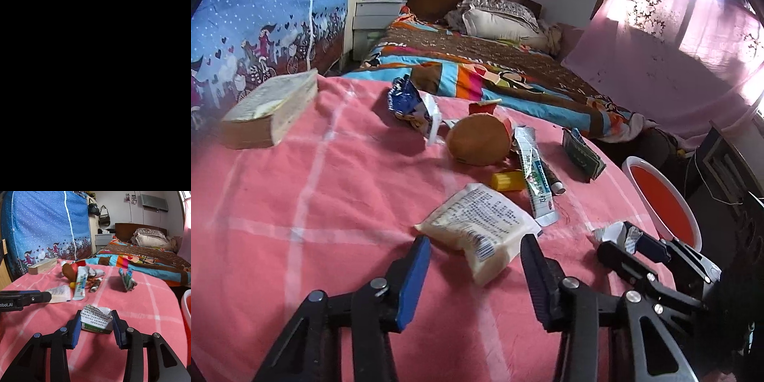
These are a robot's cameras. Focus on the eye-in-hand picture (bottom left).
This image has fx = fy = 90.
Q1. Depth estimate for the pink checked cloth located at 140,305, please. Use centimeters. Leave out the unit.
A1. 13.8

Q2. Report the depth value at the torn white-and-green carton located at 96,320. Use centimeters. Leave out the unit.
A2. 10.3

Q3. When you look at this photo, can you tell me which of the two, the spot at pixel 160,312 or the spot at pixel 99,233, is positioned farther away from the camera that took it?
A3. spot at pixel 99,233

Q4. Which one is farther, camera-wise: the spot at pixel 160,338 or the spot at pixel 23,259?
A4. spot at pixel 23,259

